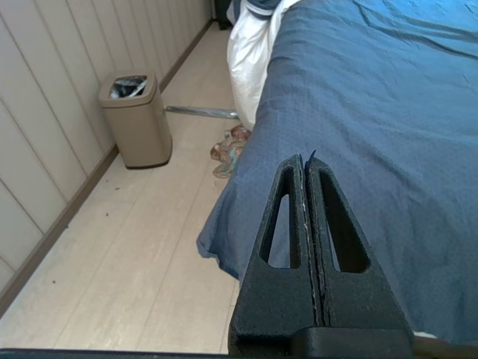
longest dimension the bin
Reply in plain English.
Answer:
At its longest, the bin measures roughly 37.6cm.
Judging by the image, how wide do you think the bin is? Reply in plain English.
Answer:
Width-wise, the bin comes in at 20.2cm.
